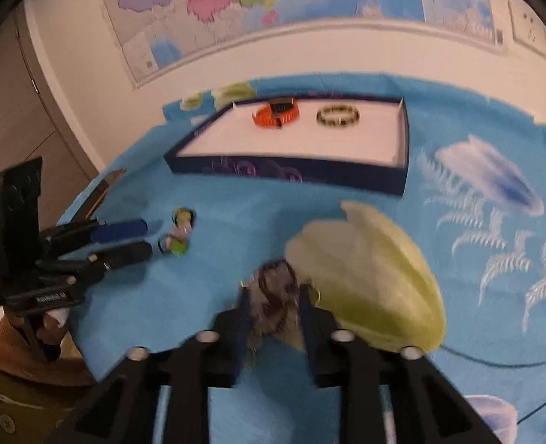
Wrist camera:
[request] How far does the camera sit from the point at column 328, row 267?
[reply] Roughly 15.1 centimeters
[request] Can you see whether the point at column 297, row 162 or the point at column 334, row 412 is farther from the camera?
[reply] The point at column 297, row 162
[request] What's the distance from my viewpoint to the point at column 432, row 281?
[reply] Roughly 12.1 centimeters
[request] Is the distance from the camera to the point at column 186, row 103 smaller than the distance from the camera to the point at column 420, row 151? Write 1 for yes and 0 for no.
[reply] 0
